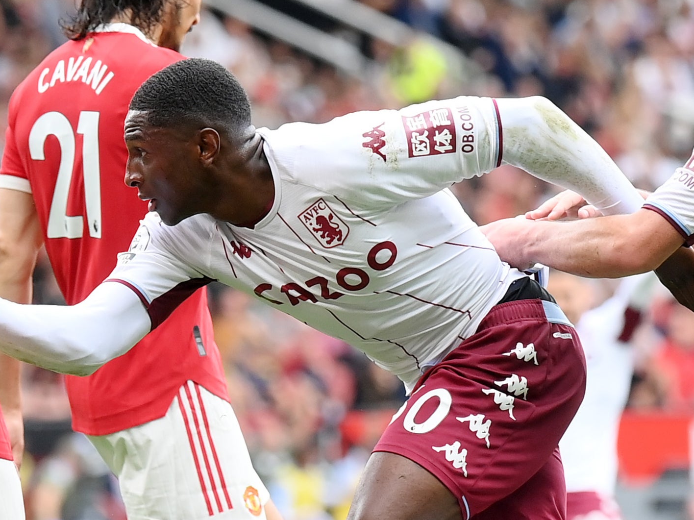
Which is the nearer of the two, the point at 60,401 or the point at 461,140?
the point at 461,140

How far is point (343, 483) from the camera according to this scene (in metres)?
32.2

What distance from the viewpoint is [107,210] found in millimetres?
11058

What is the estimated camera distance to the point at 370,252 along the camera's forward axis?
31.4 ft

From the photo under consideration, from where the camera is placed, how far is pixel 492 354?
9.75 meters

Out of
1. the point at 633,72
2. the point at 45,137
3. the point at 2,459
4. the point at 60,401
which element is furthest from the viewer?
the point at 633,72

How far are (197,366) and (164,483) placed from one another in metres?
0.45

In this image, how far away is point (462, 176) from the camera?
9374 millimetres

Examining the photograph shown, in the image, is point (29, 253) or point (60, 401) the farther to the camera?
point (60, 401)

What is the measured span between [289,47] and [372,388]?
27.1 ft

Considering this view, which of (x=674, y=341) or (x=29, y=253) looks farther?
(x=674, y=341)

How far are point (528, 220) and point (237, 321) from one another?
25.1m

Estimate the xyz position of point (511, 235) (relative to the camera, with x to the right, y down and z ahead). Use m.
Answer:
(0.44, -0.06, 9.81)

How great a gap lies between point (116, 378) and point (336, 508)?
70.5ft

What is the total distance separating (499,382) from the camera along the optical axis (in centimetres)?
965

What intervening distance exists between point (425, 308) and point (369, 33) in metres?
33.9

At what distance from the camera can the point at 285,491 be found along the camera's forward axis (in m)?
32.4

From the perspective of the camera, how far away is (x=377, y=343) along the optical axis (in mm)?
10125

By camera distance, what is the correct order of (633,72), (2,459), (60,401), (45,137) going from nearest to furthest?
(2,459) → (45,137) → (60,401) → (633,72)

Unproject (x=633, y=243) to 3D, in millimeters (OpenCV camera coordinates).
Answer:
(716, -42, 9181)

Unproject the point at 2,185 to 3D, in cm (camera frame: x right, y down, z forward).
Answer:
(-107, -23, 1142)

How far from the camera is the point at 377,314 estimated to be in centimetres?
984

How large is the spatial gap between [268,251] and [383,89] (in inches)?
1268
